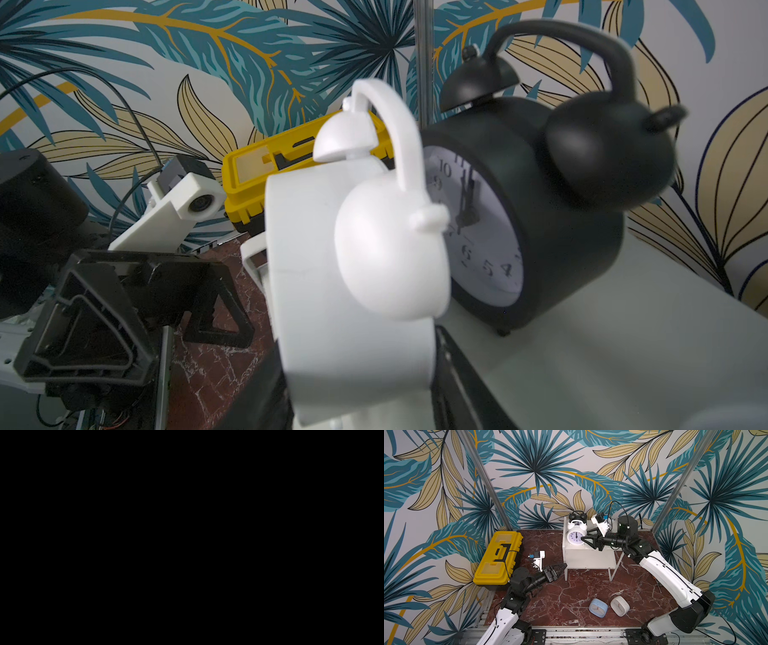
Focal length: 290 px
What side-to-side motion aligns the claw with the white twin-bell clock at pixel (347, 300)? I need it in cm. Answer in JSON. Positive means left.
Answer:
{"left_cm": 0.4}
In the wrist cam view, is the white twin-bell clock at pixel (347, 300) up or down from where the gripper points, and by how much? I need it in cm. Answer in JSON. Use signs: + is down.
Answer:
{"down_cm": -2.7}
